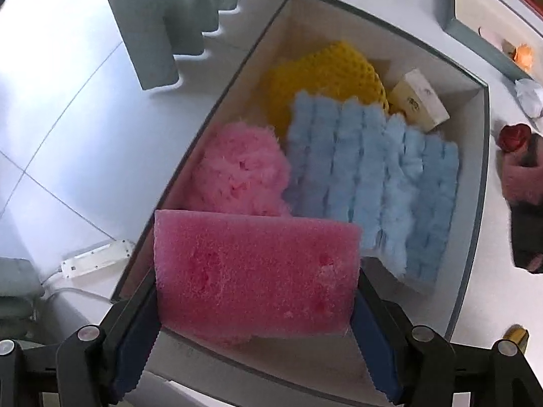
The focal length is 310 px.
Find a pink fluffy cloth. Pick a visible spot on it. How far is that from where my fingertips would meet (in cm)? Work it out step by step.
Where the fingertips would meet: pixel (255, 272), depth ≈ 13.1 cm
Pink fluffy cloth: pixel (240, 175), depth ≈ 18.5 cm
Ahead = object depth - fingertip depth = 18.5 - 13.1 = 5.4 cm
Right of the fingertips ≈ -0.9 cm
Down from the fingertips ≈ -4.4 cm
Total distance = √(ahead² + right² + down²) = √(5.4² + (-0.9)² + (-4.4)²) = 7.0 cm
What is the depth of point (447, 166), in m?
0.214
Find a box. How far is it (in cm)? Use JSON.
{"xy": [474, 9], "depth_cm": 39.3}
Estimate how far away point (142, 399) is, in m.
0.619
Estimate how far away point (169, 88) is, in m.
0.924
